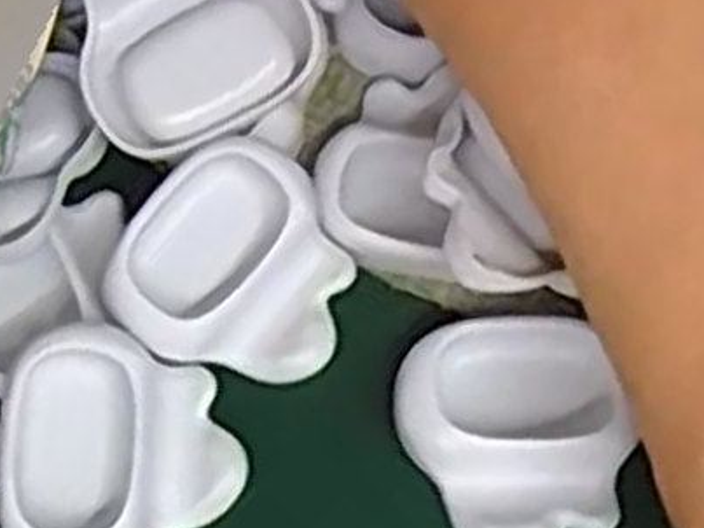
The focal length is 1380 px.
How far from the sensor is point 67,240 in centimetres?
37.2

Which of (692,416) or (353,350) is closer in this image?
(692,416)

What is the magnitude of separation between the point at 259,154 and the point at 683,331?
0.118m

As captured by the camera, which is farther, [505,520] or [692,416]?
[505,520]

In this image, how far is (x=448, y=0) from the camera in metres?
0.333

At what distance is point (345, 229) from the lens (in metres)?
0.370

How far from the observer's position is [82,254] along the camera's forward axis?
0.373 m

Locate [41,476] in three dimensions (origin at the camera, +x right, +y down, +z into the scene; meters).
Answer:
(-0.079, 0.054, 0.342)

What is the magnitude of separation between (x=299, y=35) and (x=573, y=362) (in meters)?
0.113

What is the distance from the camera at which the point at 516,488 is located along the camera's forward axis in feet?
1.151

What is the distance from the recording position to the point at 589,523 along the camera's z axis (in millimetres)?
353

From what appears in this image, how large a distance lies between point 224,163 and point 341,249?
0.039m

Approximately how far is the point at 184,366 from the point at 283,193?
5.2 centimetres

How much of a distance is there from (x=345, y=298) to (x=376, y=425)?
35 mm

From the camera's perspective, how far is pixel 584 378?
36.7 centimetres

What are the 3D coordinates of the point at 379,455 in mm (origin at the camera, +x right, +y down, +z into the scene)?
(7, 50, 364)

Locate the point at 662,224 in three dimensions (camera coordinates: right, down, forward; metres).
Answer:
(0.068, -0.009, 0.310)

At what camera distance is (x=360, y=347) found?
14.57 inches

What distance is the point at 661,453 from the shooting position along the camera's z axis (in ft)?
1.025

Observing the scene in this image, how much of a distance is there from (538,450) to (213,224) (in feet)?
0.331
